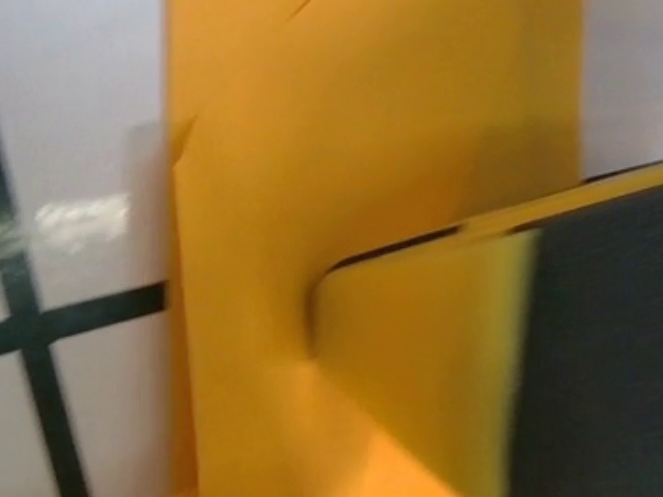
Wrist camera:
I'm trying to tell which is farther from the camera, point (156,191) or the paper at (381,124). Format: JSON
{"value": "paper at (381,124)"}
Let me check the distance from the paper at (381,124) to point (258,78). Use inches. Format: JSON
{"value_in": 0.9}
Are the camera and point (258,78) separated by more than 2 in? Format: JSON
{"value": true}
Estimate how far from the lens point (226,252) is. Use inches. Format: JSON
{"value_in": 4.0}
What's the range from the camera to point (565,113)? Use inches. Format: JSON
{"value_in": 5.8}
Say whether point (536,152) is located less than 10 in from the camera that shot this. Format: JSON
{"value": true}
